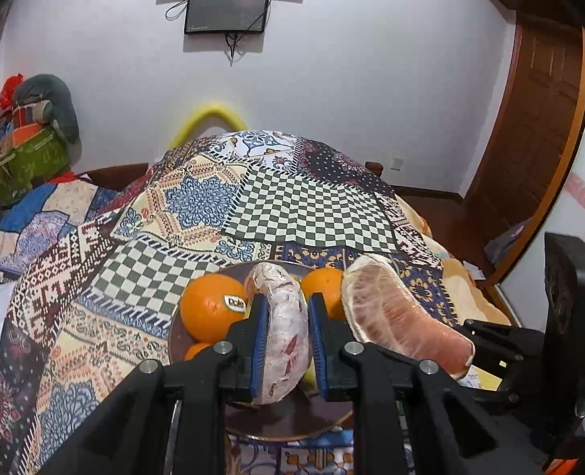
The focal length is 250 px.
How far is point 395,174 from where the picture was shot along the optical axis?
5.520 feet

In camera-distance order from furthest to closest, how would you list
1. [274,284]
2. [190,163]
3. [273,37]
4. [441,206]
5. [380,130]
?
[441,206] → [380,130] → [273,37] → [190,163] → [274,284]

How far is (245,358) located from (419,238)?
1.352ft

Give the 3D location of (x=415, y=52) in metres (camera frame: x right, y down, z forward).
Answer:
(0.762, -1.140, 1.056)

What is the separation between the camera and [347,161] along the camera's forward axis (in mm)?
581

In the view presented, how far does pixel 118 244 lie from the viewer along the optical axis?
279 millimetres

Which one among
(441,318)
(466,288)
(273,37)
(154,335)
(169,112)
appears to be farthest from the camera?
(169,112)

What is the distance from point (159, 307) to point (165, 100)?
1275mm

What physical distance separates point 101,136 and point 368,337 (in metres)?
1.62

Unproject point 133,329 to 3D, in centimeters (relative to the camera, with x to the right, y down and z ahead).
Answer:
(-15.1, 8.8, 18.8)

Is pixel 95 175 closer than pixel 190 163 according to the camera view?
No

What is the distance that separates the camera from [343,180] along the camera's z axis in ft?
1.70

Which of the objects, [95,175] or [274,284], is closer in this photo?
[274,284]

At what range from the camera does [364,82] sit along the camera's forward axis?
1186 mm

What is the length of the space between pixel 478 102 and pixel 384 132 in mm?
955

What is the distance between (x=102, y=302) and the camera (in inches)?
7.85

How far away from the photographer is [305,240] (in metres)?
0.35

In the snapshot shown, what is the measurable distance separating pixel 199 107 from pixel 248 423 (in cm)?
137.1

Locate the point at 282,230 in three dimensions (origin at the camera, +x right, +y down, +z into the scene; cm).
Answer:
(-1.5, -1.1, 36.6)

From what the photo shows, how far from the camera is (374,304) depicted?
0.500 ft

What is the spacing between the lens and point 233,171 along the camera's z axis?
442mm

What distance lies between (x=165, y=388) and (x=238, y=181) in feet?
1.32

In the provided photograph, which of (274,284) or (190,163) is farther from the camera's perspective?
(190,163)
